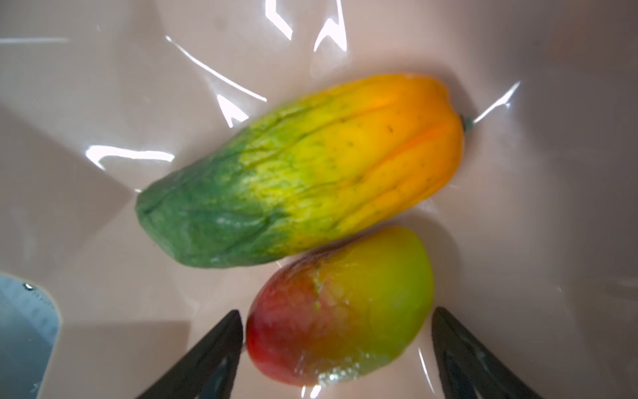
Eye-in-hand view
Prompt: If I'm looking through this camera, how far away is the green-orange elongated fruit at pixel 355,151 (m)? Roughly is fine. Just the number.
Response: 0.06

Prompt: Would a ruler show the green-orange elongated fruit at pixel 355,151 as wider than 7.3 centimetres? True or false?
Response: False.

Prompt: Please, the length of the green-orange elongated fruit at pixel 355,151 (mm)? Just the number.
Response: 108

